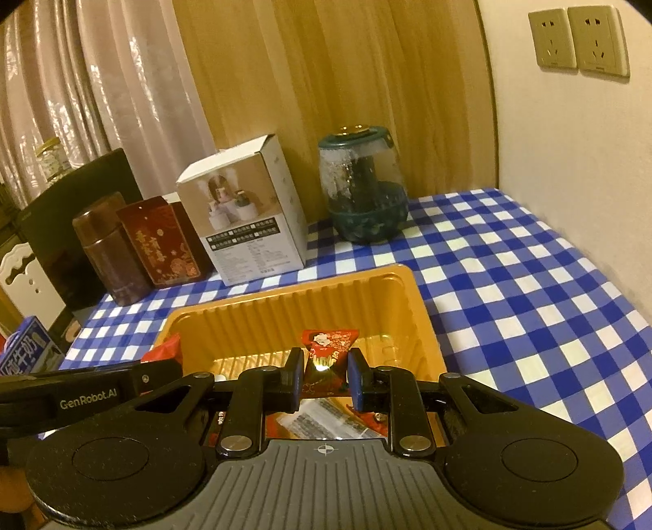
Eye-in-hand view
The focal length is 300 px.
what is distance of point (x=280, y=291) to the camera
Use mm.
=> 304 mm
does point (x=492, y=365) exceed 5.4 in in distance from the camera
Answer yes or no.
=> yes
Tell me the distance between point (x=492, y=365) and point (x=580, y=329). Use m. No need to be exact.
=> 0.12 m
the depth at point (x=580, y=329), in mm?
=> 234 mm
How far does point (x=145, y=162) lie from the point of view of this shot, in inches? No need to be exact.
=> 49 in
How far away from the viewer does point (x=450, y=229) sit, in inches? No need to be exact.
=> 17 in
